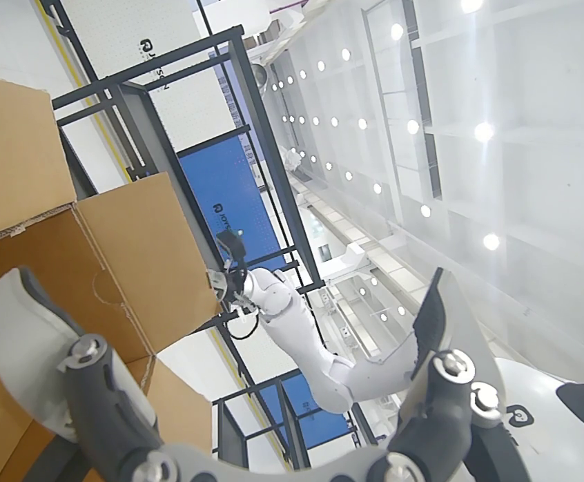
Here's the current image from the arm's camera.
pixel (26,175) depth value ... 26.6 cm
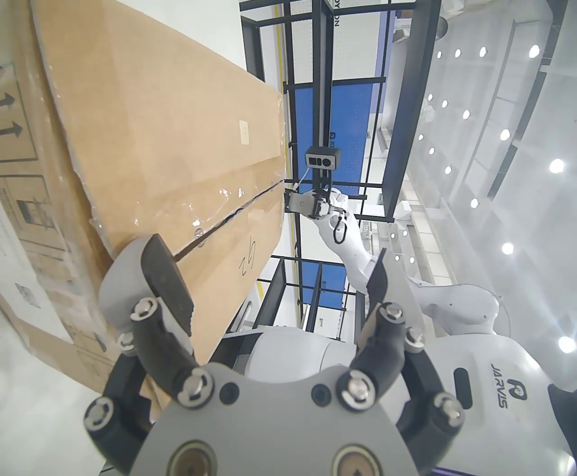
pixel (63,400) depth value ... 21.1 cm
